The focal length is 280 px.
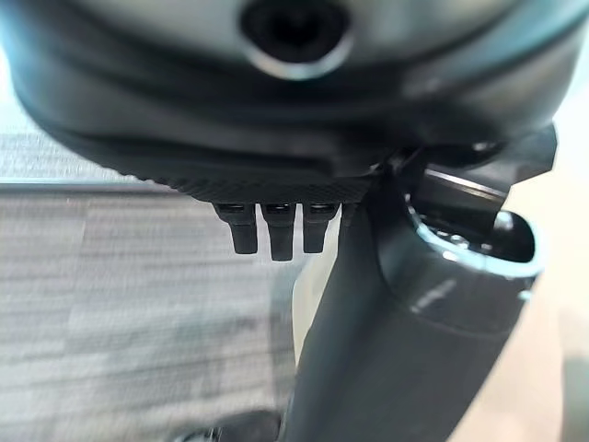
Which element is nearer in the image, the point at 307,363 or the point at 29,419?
the point at 307,363

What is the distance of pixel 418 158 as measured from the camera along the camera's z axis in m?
0.066

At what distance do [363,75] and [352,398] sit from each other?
0.077m

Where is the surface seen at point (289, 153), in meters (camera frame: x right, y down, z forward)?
(-0.004, -0.017, 0.061)

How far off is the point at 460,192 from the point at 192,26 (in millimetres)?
62

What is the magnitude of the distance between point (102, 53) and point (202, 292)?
571 mm

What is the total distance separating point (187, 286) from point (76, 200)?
0.923 feet

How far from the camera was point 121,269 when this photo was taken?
1.790 ft

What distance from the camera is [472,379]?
0.218 ft

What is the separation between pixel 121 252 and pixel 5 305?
205mm

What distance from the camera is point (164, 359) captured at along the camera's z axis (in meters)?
0.522

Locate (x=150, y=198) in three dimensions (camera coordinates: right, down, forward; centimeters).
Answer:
(-33.2, -7.0, 58.9)

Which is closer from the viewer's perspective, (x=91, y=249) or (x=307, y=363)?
(x=307, y=363)

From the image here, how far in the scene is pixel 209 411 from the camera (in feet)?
1.689

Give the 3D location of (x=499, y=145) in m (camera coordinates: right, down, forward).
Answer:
(0.042, -0.019, 0.062)

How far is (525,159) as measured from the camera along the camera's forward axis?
0.062 metres

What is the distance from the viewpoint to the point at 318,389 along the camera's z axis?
83 mm

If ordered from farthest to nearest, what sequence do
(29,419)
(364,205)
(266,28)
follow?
(29,419) > (364,205) > (266,28)

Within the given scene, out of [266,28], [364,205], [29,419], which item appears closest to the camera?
[266,28]

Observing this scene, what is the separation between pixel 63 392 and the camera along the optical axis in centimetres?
47.8

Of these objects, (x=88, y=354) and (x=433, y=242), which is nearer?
(x=433, y=242)

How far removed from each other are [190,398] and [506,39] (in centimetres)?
62.8

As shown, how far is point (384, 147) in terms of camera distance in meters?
0.062
